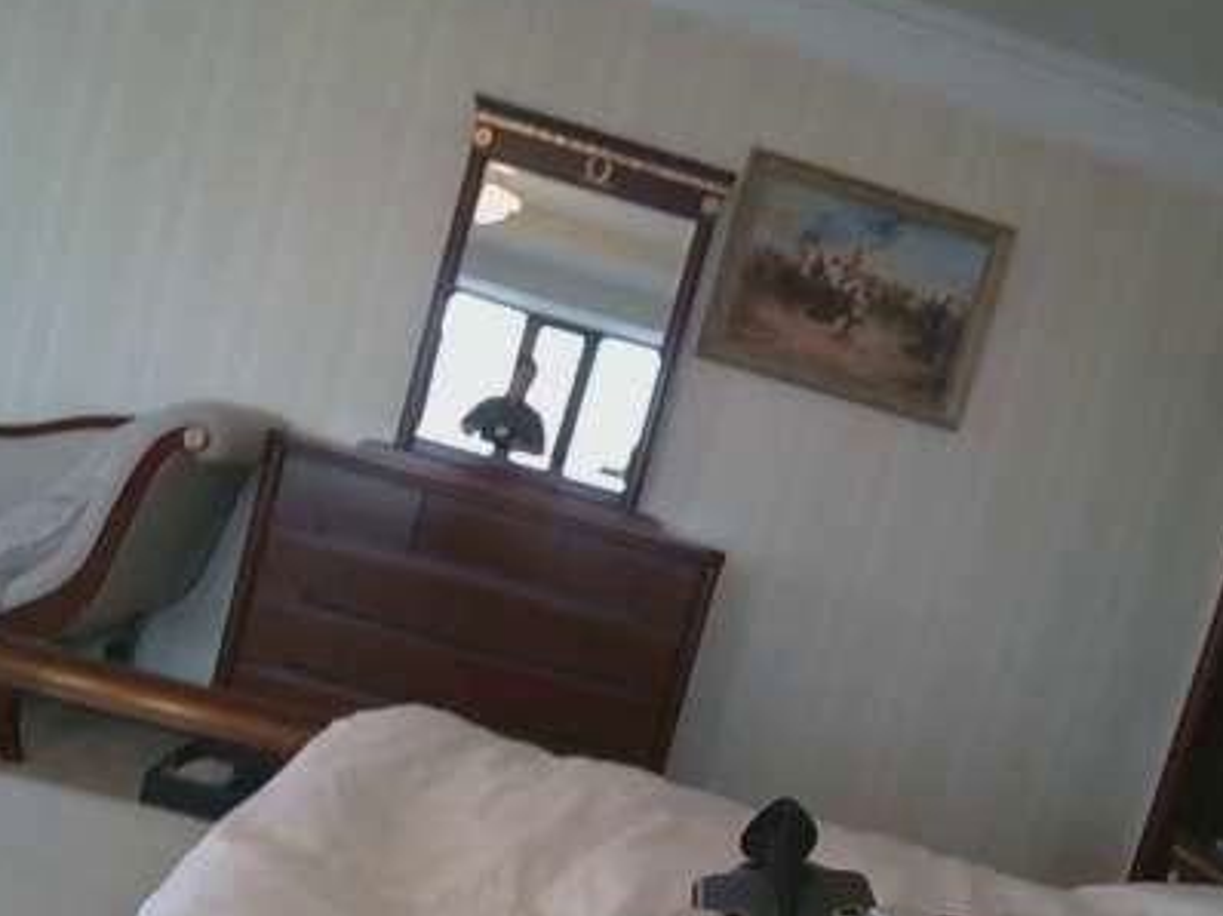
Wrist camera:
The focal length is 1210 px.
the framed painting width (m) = 0.79
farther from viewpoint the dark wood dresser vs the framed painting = framed painting
